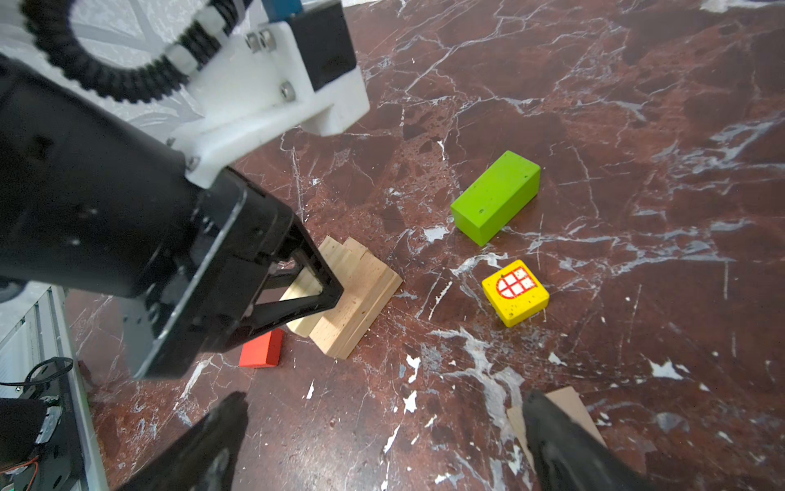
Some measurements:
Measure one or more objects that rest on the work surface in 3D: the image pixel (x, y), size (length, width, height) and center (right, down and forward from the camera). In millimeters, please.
1. green rectangular block: [512, 181]; [67, 31, 28]; [80, -30, 217] mm

